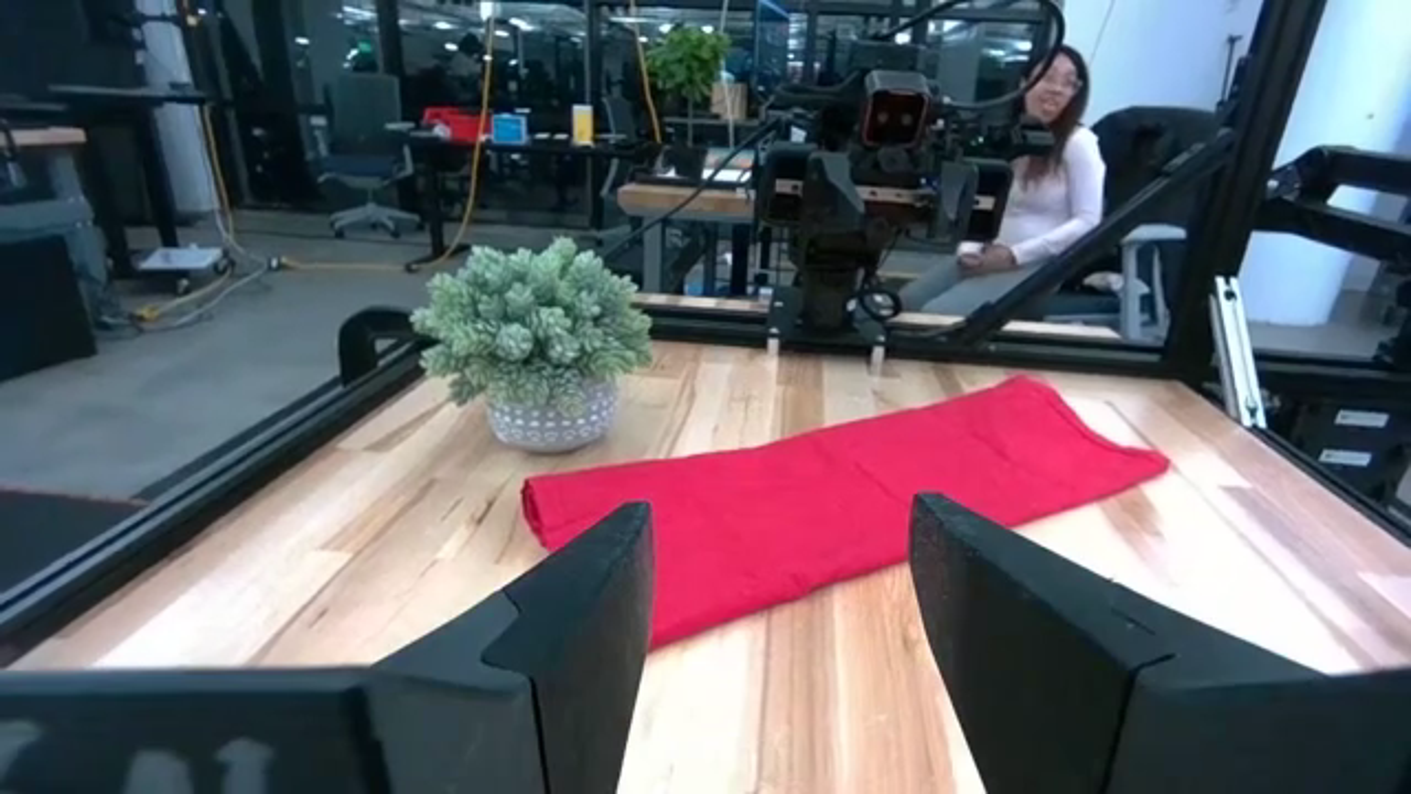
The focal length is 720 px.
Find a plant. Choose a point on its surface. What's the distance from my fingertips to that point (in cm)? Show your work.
Where the fingertips would meet: pixel (779, 528), depth ≈ 11.0 cm
Plant: pixel (532, 318), depth ≈ 44.8 cm
Forward = object depth - fingertip depth = 44.8 - 11.0 = 33.8 cm
Right of the fingertips ≈ -12.3 cm
Down from the fingertips ≈ -7.2 cm
Straight-line distance = sqrt(forward^2 + right^2 + down^2) = sqrt(33.8^2 + (-12.3)^2 + (-7.2)^2) = 36.7 cm
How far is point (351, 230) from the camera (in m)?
4.63
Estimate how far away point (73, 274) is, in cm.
270.9
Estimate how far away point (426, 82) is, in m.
4.17
